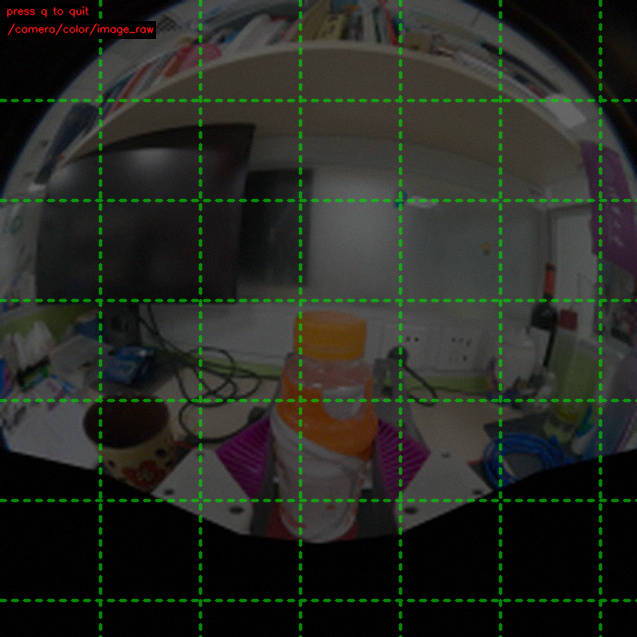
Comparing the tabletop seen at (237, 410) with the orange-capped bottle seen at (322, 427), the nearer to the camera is the orange-capped bottle.
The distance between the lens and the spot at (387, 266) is 42.0 centimetres.
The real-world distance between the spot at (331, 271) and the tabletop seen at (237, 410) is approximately 28.2 centimetres.
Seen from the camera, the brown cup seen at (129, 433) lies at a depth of 17.3 centimetres.
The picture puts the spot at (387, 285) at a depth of 42.7 centimetres.
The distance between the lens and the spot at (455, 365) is 43.3 centimetres.
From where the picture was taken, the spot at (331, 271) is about 43.0 centimetres away.
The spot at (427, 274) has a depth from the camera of 41.7 centimetres.
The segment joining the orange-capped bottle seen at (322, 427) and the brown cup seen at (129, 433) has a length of 22.4 centimetres.
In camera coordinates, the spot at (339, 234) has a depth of 41.6 centimetres.
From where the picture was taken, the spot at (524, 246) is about 37.8 centimetres away.
